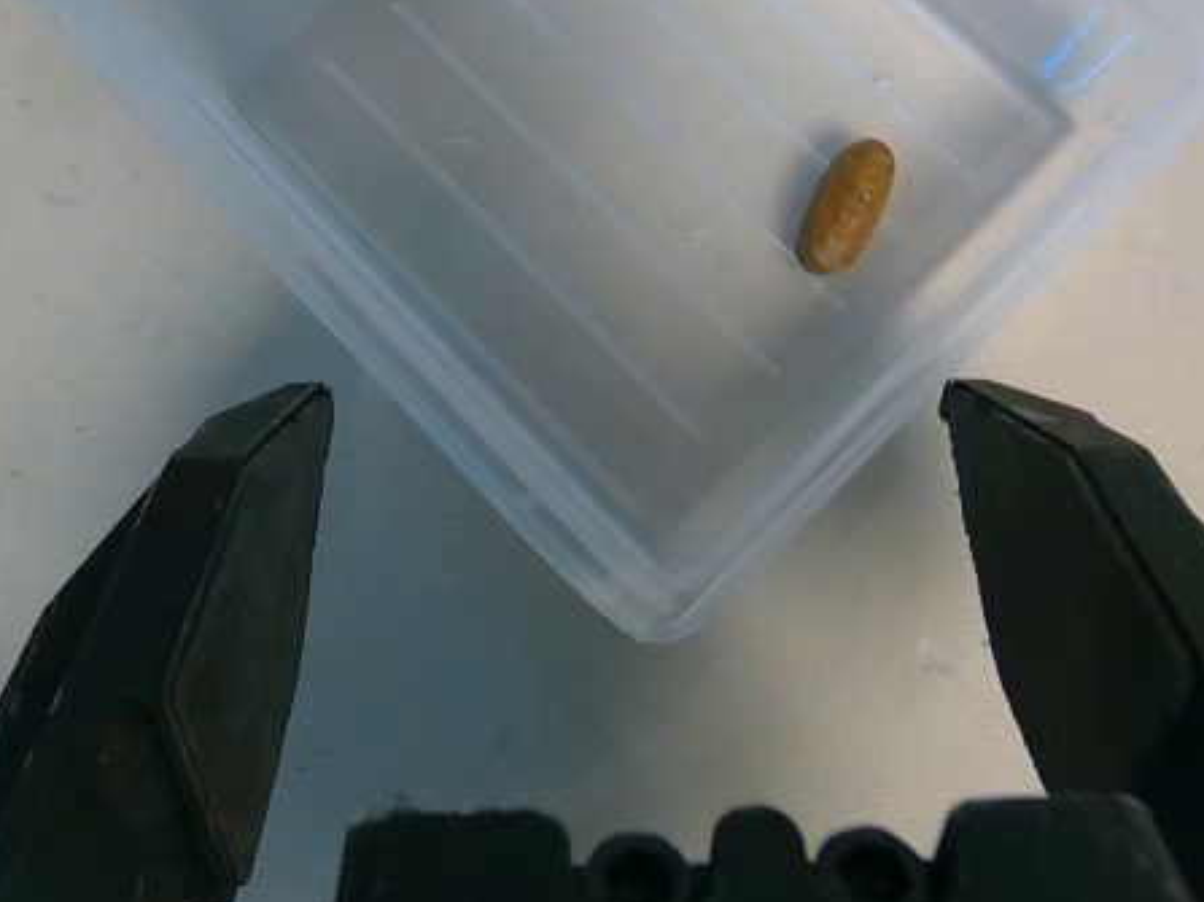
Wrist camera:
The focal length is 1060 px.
longest dimension the brownish medicine
Answer in m.
0.020 meters
